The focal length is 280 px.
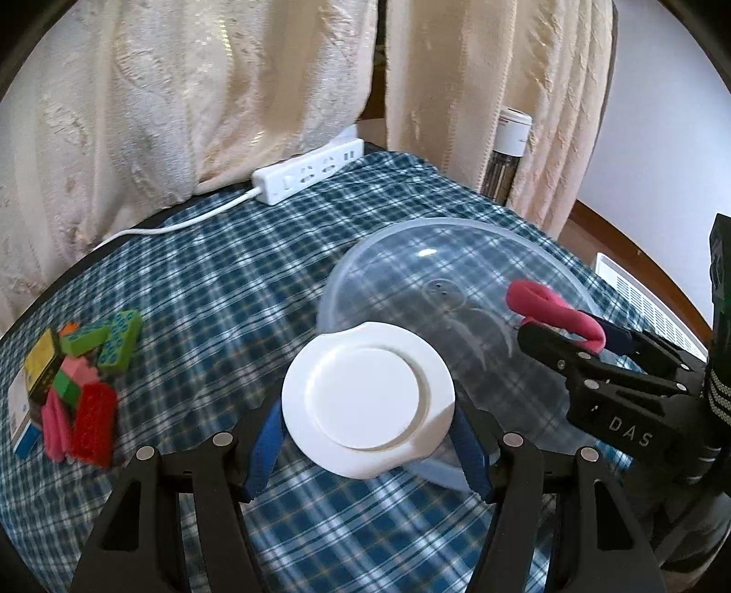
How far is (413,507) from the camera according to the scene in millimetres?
124

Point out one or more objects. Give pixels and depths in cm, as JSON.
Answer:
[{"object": "white round lid", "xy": [368, 398], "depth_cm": 10.0}]

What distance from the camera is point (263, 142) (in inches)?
12.82

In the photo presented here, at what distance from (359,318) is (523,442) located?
6.16 inches

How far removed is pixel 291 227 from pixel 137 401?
23.2cm

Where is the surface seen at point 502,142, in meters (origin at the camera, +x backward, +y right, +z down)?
(-0.471, 0.282, -0.323)

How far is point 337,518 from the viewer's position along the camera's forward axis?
0.119 metres

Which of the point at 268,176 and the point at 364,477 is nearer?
the point at 364,477

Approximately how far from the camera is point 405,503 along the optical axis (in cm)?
12.6

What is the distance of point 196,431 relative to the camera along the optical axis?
146 mm

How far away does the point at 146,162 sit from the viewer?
9.37 inches

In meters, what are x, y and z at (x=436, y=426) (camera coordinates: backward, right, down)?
(-0.092, 0.026, 0.047)

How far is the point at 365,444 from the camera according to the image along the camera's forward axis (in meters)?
0.089

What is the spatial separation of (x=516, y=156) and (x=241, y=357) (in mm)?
640

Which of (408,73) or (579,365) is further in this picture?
(408,73)

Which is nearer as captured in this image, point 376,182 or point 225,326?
point 225,326

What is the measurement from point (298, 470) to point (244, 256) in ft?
0.668

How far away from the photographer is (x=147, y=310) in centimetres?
21.5
